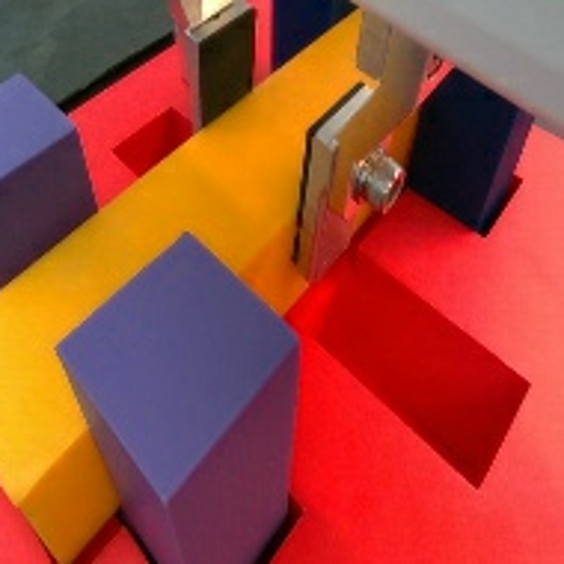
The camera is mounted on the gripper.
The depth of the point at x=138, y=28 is 32.7 centimeters.
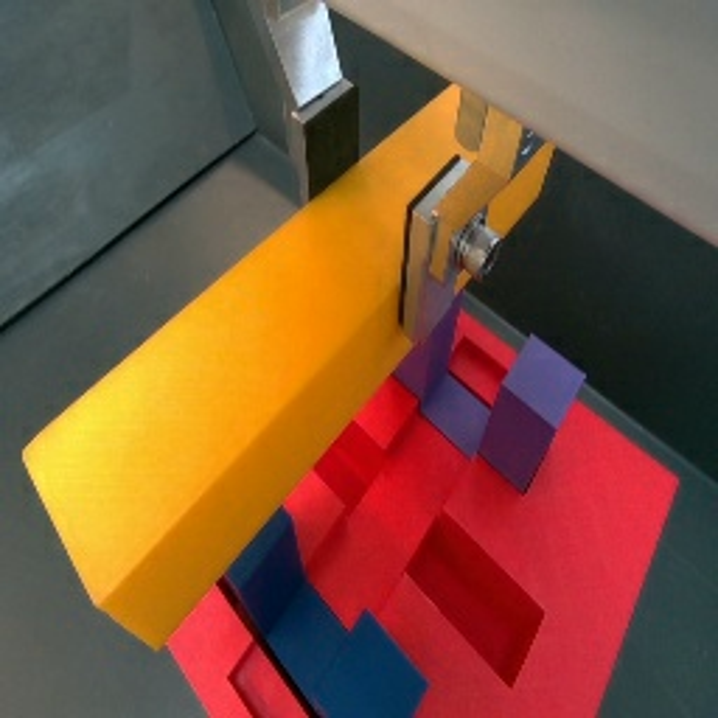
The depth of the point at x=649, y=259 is 26.8 centimeters.
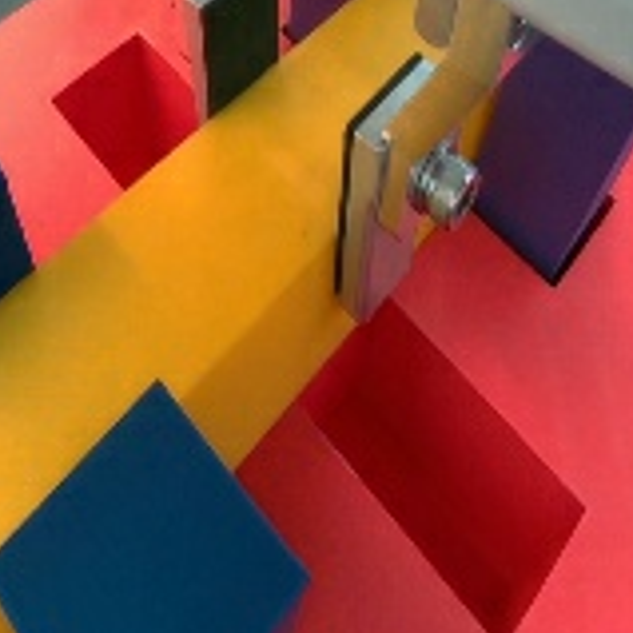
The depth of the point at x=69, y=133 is 17.6 centimeters.
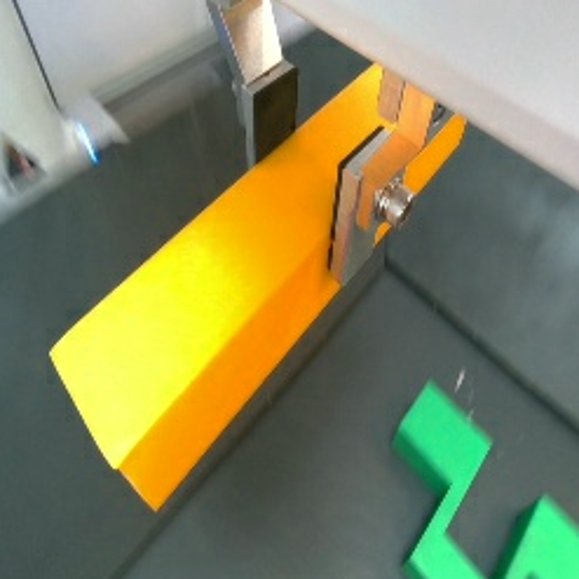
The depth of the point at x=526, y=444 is 32.7 centimeters.
